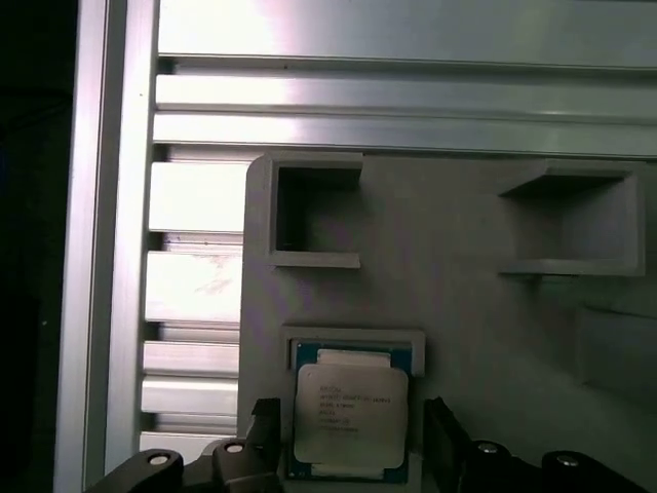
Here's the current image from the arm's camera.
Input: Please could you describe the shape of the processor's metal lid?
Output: It is roughly square with rounded corners and small tabs at the top and bottom.
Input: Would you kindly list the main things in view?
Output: Gripper fingers, a CPU, a grey fixture, metal profiles
Input: the depth at the cpu @ x=352, y=413 in mm? Reply in plain English.
Output: Approximately 155 mm.
Input: Can you estimate how far point x=640, y=122 is from the cpu @ x=352, y=413 in mm? Reply in plain English.
Output: Looks like 178 mm.
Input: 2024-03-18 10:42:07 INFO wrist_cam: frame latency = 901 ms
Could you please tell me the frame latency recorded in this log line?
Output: The recorded frame latency is 901 ms.
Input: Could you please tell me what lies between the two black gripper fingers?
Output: A computer processor chip
Input: Camera-to-point x=88, y=473 range in mm? Reply in plain English.
Output: Around 178 mm.
